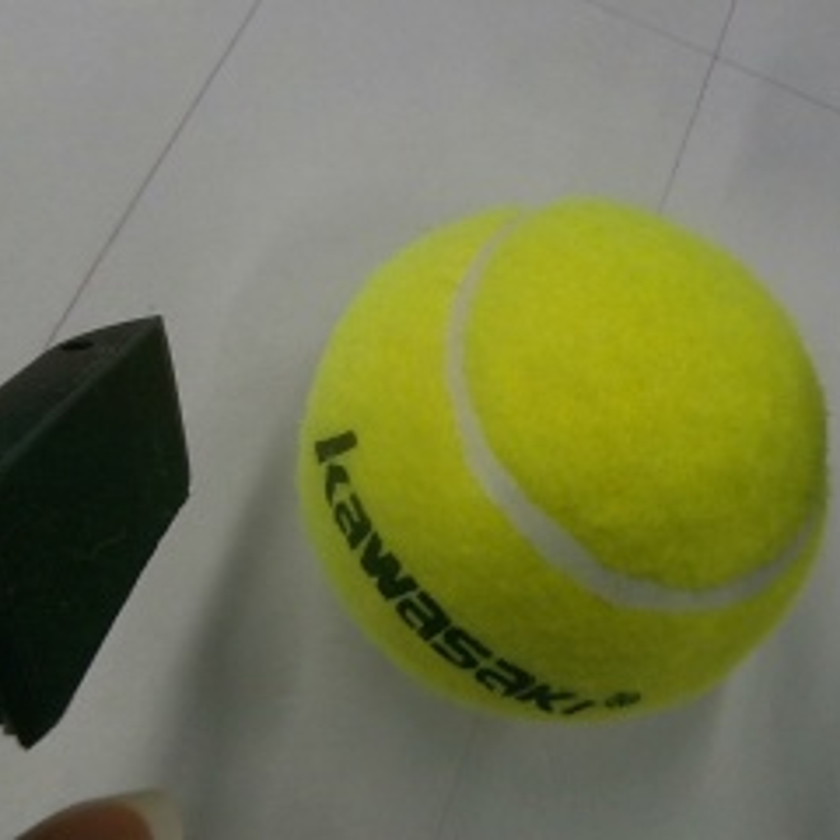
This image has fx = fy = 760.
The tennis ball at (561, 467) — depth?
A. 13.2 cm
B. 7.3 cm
B

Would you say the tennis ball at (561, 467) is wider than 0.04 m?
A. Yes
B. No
A

